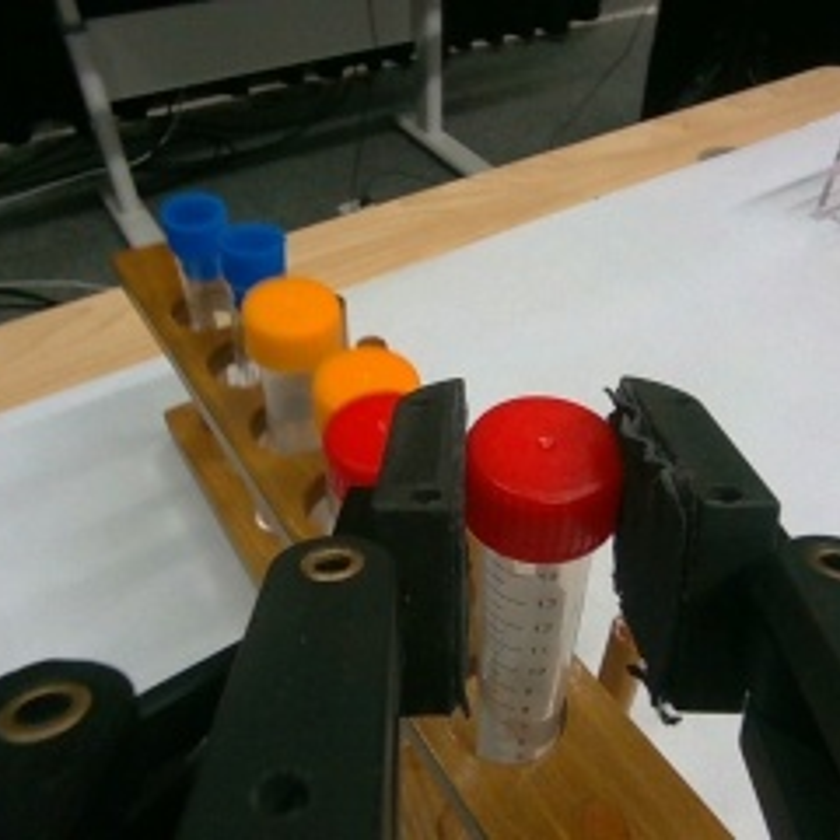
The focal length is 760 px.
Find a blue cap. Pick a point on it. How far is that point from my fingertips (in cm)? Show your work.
Where the fingertips would meet: at (533, 471), depth ≈ 11.4 cm
Blue cap: at (194, 211), depth ≈ 20.3 cm
Ahead = object depth − fingertip depth = 20.3 − 11.4 = 8.9 cm
Right of the fingertips ≈ -8.3 cm
Down from the fingertips ≈ -6.4 cm
Straight-line distance = √(ahead² + right² + down²) = √(8.9² + (-8.3)² + (-6.4)²) = 13.7 cm
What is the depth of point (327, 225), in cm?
47.1
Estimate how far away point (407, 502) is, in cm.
7.7
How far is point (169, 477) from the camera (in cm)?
29.3
